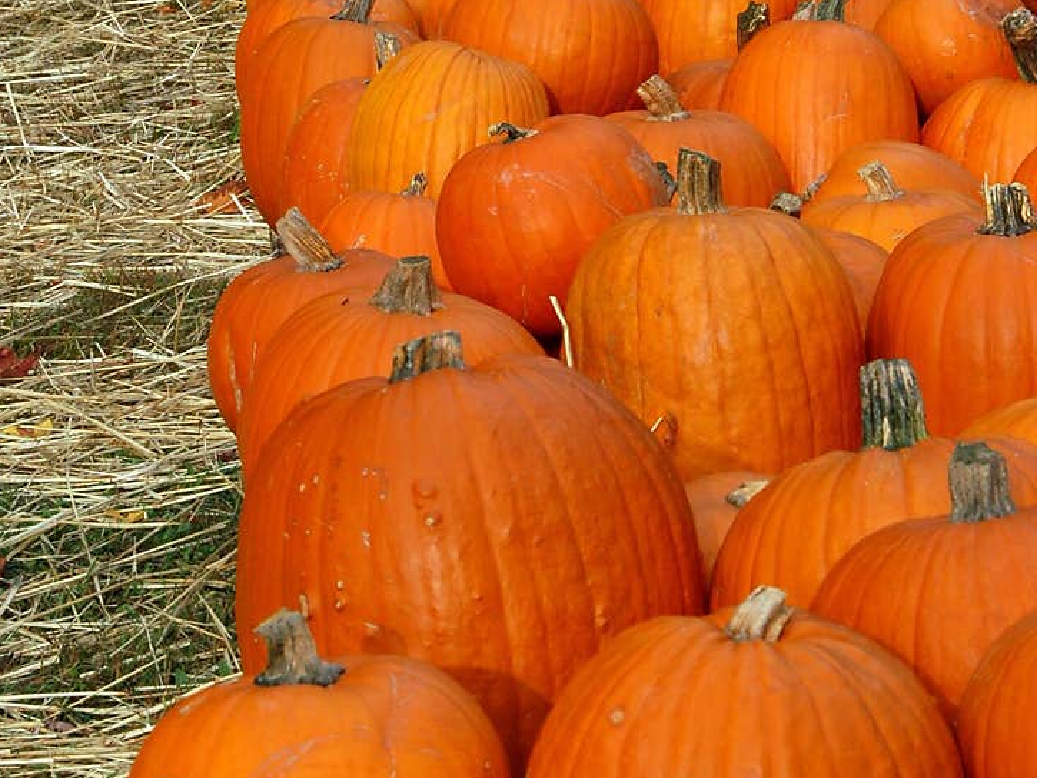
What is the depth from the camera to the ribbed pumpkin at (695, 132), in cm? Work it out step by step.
Opposite edges: (614, 113), (777, 199)
True size across the line of sight ≈ 37.7 cm
Size in the image = √((777 - 614)² + (199 - 113)²) = 184 px
Focal length ≈ 1960 px
Distance from the camera = focal length · true size / size in the image = 1960 · 37.7 / 184 = 401.6 cm
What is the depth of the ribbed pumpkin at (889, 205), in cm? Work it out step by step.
Opposite edges: (802, 219), (977, 200)
True size across the line of sight ≈ 33.9 cm
Size in the image = √((977 - 802)² + (219 - 200)²) = 176 px
Distance from the camera = focal length · true size / size in the image = 1960 · 33.9 / 176 = 377.5 cm
